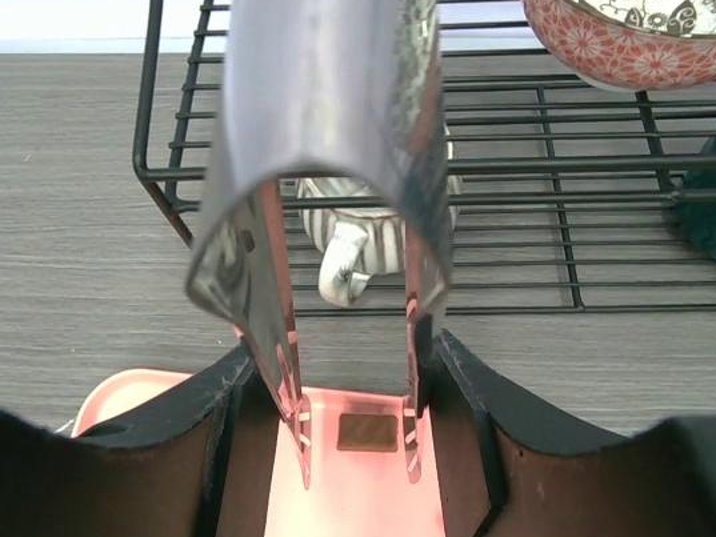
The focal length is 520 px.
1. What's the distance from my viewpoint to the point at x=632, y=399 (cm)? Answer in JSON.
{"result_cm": 31.0}
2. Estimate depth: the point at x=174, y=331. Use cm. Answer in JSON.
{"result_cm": 35.0}
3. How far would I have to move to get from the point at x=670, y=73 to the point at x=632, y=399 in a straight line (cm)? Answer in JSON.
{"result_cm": 20.1}
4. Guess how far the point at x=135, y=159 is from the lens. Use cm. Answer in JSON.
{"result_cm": 19.7}
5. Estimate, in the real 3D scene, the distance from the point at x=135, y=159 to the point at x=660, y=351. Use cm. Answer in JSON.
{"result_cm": 31.5}
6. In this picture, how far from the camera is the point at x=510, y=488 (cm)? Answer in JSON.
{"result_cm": 6.6}
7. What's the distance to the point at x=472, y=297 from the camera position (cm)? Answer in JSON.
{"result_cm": 34.4}
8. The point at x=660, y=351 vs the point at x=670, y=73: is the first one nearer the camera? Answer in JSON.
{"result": false}
